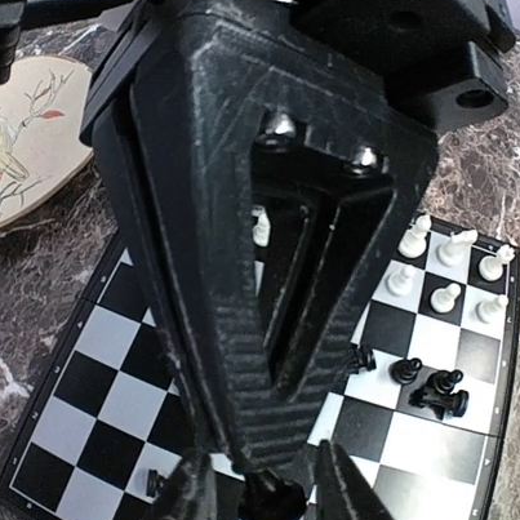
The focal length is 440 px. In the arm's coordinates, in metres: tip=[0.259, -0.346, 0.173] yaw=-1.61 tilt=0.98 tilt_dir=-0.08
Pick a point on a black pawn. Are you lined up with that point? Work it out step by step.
Black pawn: at (272, 502)
Where the gripper would land, going straight down: (265, 465)
Error right in the picture ~ 0.000 m
Error up in the picture ~ -0.009 m
Picture right, in the arm's axes = (cos(yaw), sin(yaw)) = (cos(-1.61), sin(-1.61)) = (-0.039, -0.999)
Picture up, in the arm's axes = (-sin(yaw), cos(yaw)) = (0.999, -0.039)
Move = error right * picture right + error up * picture up = 0.000 * (-0.039, -0.999) + (-0.009) * (0.999, -0.039) = (-0.009, 0.000) m
New position = tip + move = (0.259, -0.346) + (-0.009, 0.000) = (0.250, -0.346) m
Distance to move = sqrt((-0.009)**2 + 0.000**2) = 0.009 m
Lined up (within 0.02 m)? 0.009 < 0.02, so yes
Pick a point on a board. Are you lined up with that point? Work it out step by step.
Board: at (103, 422)
Where the gripper would land, going straight down: (265, 465)
Error right in the picture ~ -0.083 m
Error up in the picture ~ 0.025 m
Picture right, in the arm's axes = (cos(yaw), sin(yaw)) = (cos(-1.61), sin(-1.61)) = (-0.039, -0.999)
Picture up, in the arm's axes = (-sin(yaw), cos(yaw)) = (0.999, -0.039)
Move = error right * picture right + error up * picture up = -0.083 * (-0.039, -0.999) + 0.025 * (0.999, -0.039) = (0.028, 0.082) m
New position = tip + move = (0.259, -0.346) + (0.028, 0.082) = (0.287, -0.264) m
Distance to move = sqrt(0.028**2 + 0.082**2) = 0.087 m
Lined up (within 0.02 m)? 0.087 >= 0.02, so no
